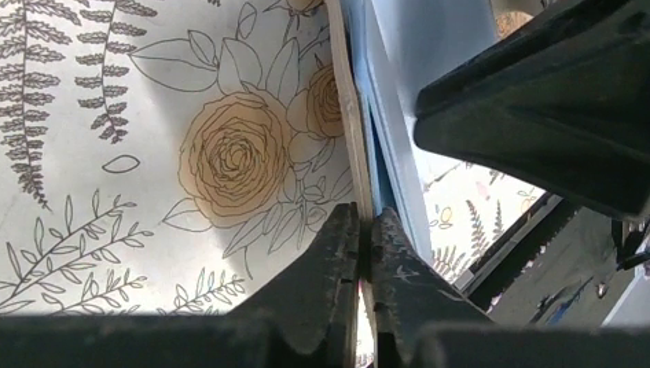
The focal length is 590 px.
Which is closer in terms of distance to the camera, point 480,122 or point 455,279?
point 480,122

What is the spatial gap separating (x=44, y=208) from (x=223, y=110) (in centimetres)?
5.2

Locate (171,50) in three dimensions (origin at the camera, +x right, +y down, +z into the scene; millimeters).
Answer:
(-40, -35, 155)

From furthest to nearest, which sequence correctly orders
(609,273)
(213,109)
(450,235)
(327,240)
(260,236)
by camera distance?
(609,273) > (450,235) > (260,236) > (213,109) > (327,240)

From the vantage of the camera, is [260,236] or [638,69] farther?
[260,236]

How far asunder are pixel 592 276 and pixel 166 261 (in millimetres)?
321

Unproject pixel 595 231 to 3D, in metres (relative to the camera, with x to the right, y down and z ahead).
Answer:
(0.182, 0.032, 0.386)

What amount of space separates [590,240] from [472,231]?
5.81 inches

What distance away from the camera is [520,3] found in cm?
23.0

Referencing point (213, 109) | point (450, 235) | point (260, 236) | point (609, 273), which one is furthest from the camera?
point (609, 273)

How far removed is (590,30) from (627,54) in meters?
0.01

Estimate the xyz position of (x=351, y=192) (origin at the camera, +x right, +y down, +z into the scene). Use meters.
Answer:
(0.010, 0.003, 0.215)

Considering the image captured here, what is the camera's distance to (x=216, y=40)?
16.4cm

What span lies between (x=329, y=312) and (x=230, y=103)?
10.2 centimetres

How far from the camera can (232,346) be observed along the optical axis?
0.03 meters

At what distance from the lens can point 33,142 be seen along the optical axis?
139mm

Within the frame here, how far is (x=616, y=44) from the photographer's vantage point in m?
0.15

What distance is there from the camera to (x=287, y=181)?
19.4 cm

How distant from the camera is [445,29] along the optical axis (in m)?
0.21

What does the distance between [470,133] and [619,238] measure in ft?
0.91

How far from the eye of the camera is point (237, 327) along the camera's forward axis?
35 mm

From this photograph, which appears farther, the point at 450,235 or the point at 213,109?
the point at 450,235

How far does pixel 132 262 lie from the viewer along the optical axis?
164 mm
